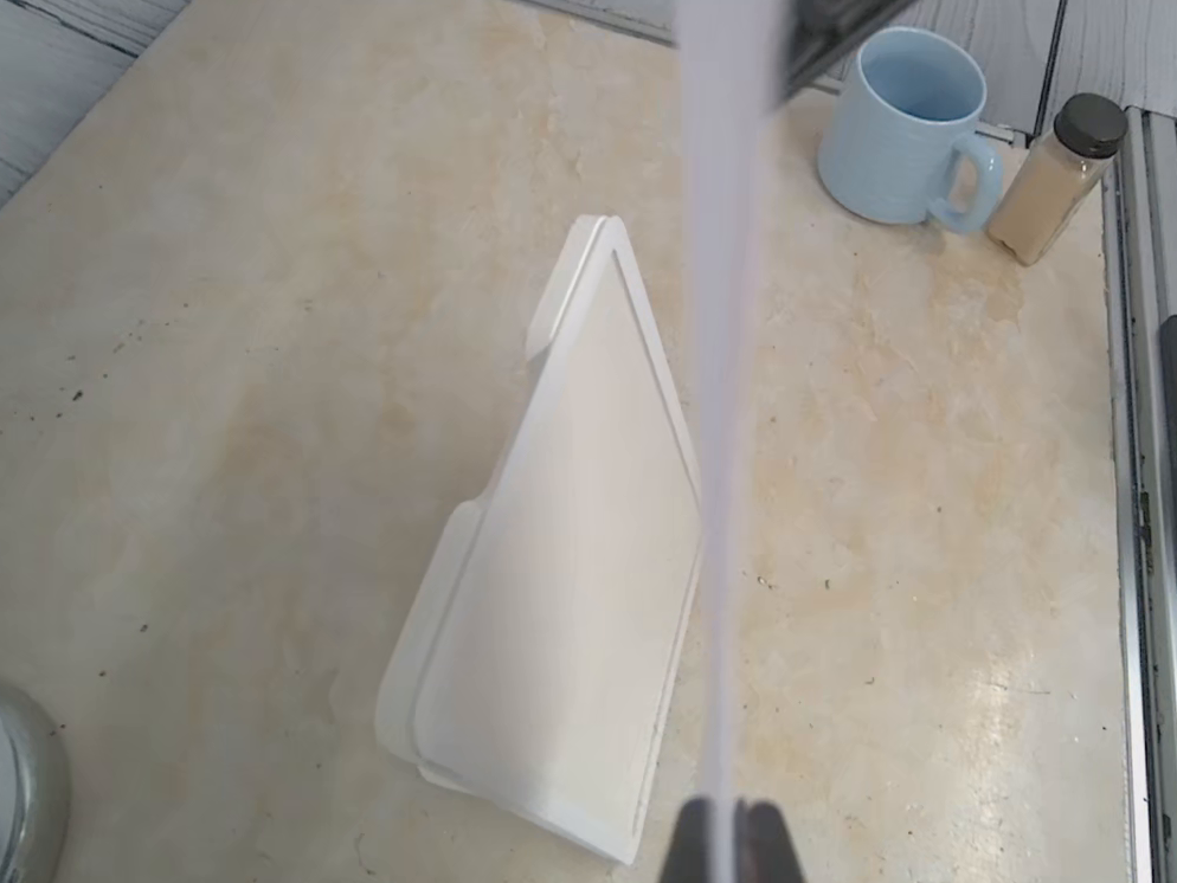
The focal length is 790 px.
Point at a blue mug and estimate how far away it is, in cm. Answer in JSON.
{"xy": [913, 91], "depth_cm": 55.2}
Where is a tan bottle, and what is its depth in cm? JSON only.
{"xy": [1063, 166], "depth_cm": 50.4}
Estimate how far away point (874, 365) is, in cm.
50.3
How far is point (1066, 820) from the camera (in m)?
0.39
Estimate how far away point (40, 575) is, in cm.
37.9
